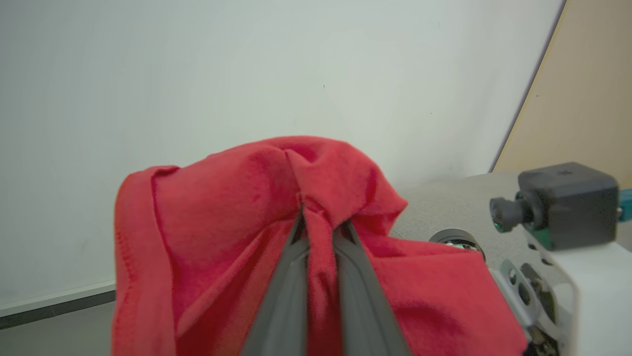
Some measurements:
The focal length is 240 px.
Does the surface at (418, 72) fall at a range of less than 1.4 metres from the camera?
Yes
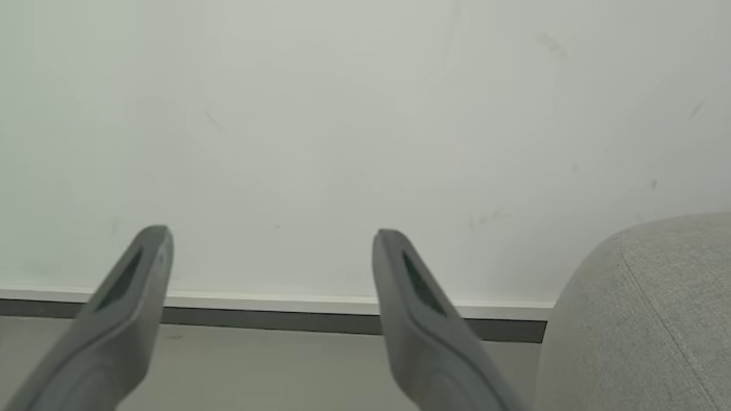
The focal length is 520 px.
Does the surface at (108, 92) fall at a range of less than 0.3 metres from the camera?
No
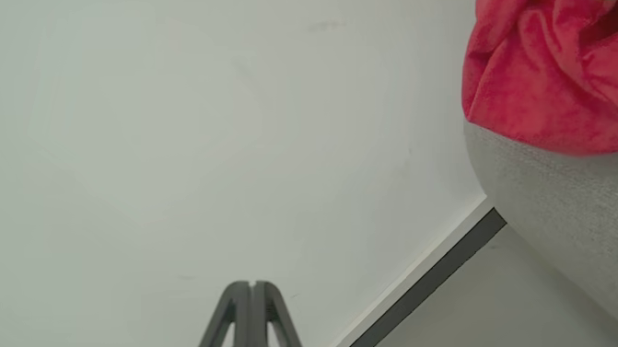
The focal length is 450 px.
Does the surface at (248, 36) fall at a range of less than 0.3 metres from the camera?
No
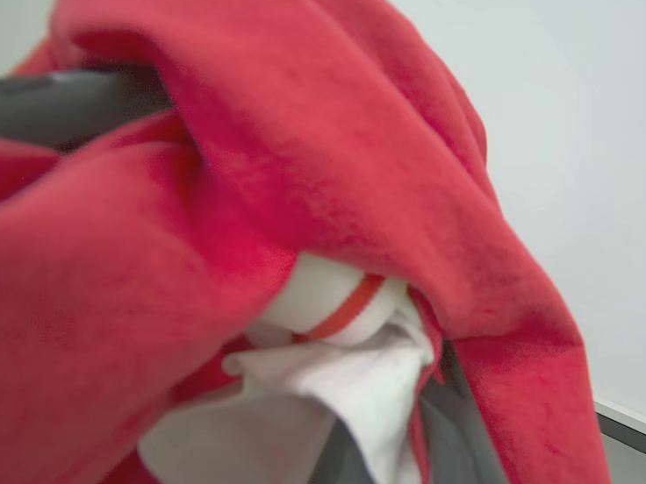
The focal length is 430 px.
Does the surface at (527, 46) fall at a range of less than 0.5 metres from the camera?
No
